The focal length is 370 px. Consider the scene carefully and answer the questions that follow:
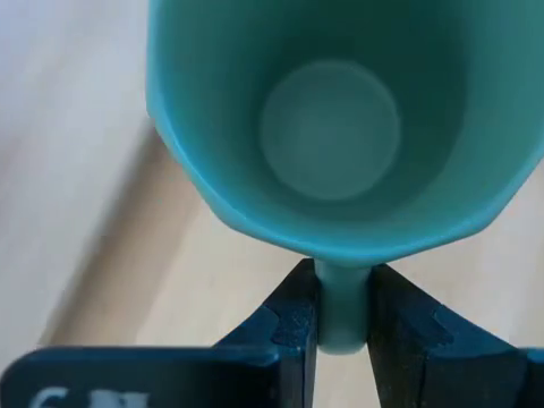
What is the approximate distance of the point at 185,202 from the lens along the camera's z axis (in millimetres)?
265

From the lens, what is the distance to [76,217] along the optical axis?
0.748 feet

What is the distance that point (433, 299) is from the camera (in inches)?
2.93

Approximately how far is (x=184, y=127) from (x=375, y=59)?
2.94 inches

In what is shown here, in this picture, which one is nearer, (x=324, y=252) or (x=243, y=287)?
(x=324, y=252)

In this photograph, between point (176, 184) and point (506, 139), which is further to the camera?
point (176, 184)

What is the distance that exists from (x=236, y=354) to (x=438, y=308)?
5.0cm

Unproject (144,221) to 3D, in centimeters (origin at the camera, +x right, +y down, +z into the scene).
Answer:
(-8.9, 1.2, 26.7)

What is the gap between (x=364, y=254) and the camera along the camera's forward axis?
0.232 ft

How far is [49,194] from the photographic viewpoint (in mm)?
230

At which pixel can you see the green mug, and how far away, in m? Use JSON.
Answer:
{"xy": [351, 125], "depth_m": 0.130}

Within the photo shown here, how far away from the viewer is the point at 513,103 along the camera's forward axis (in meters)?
0.085

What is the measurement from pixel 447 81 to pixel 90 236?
0.209 metres

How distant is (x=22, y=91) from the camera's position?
0.234 m

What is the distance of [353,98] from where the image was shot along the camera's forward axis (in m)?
0.129

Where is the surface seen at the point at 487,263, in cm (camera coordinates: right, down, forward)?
(15.1, 4.2, 24.3)

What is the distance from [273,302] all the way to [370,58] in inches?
3.56

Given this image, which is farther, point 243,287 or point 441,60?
point 243,287
